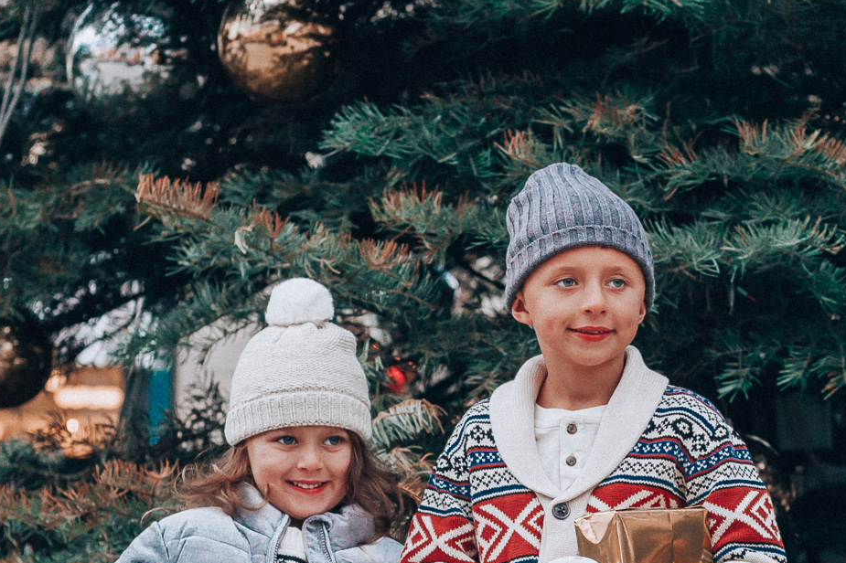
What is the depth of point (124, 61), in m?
4.344
